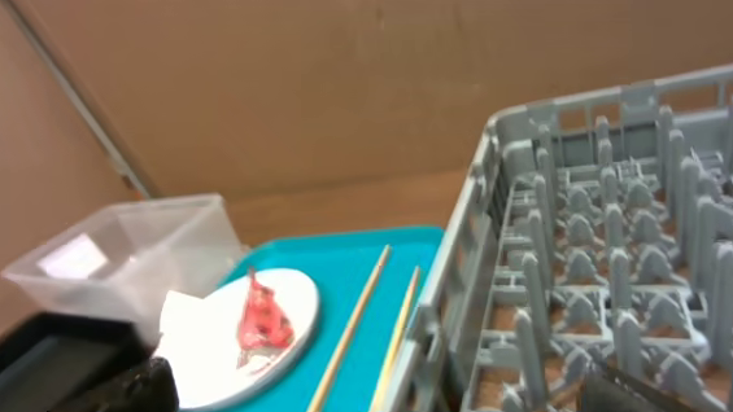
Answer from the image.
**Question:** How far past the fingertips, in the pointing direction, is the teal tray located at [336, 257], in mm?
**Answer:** around 398 millimetres

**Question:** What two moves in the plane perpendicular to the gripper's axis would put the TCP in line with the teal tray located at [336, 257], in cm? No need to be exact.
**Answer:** left 5 centimetres / down 18 centimetres

